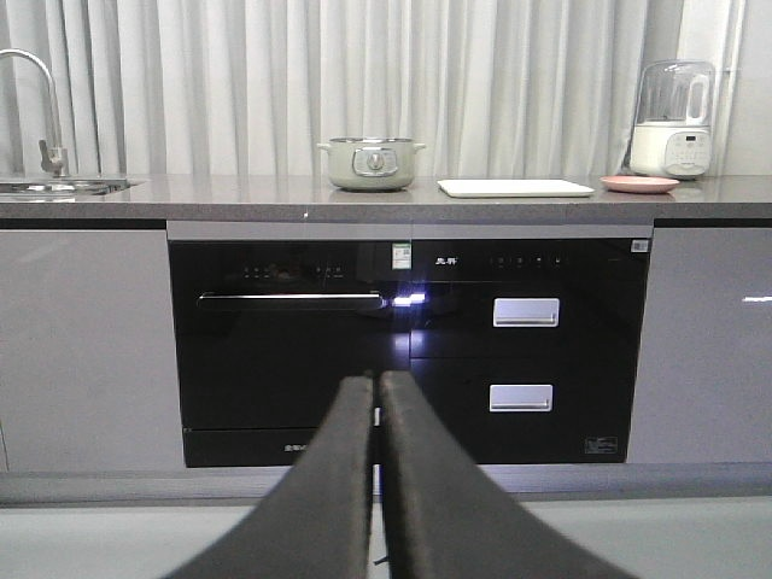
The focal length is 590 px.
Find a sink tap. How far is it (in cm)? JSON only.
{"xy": [52, 158], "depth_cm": 178.6}
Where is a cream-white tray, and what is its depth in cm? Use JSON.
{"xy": [514, 189], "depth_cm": 160.8}
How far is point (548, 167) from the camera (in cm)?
201.1
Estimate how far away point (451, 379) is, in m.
1.536
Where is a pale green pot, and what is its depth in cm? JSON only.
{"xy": [370, 163], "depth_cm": 153.7}
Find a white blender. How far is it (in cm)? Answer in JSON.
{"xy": [672, 121], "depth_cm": 186.3}
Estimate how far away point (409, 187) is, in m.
1.676
